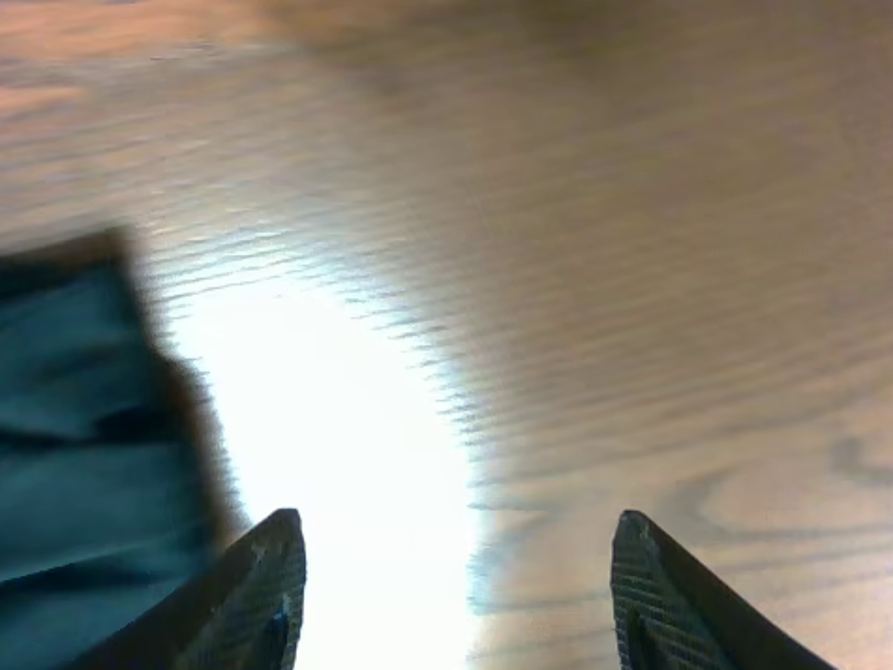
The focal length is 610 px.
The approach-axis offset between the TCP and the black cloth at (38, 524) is 9.0 cm.
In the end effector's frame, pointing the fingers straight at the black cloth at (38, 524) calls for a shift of 14.7 cm left and 7.6 cm down.
